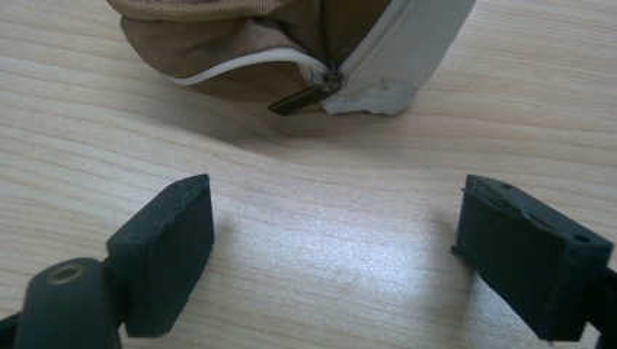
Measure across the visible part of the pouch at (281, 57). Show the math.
True span ≈ 10.3 cm
Edges: (141, 57), (443, 57)
Span in pixels = 443 − 141 = 302 px
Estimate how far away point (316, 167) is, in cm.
11.5
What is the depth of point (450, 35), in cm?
9.3
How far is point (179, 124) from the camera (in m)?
0.125
